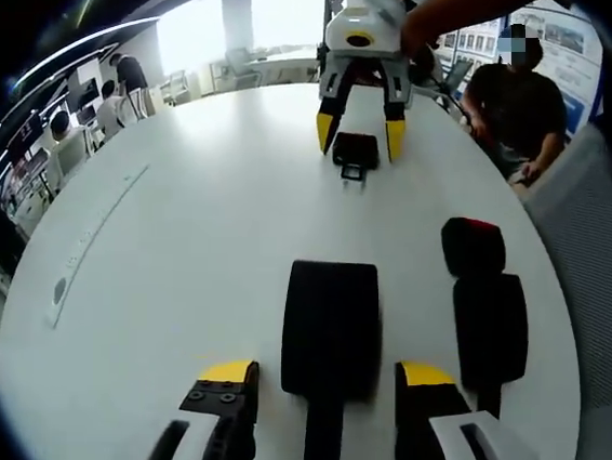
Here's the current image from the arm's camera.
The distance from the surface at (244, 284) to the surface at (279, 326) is 4.1 cm.
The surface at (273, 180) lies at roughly 23.6 cm from the camera.
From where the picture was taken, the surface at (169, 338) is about 12.9 cm away.
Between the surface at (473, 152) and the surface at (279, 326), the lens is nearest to the surface at (279, 326).
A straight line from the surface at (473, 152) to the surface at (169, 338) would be 45.1 cm long.
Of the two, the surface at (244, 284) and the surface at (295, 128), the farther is the surface at (295, 128).
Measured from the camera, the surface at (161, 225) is 20.7 cm away.
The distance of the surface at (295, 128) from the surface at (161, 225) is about 23.5 cm.
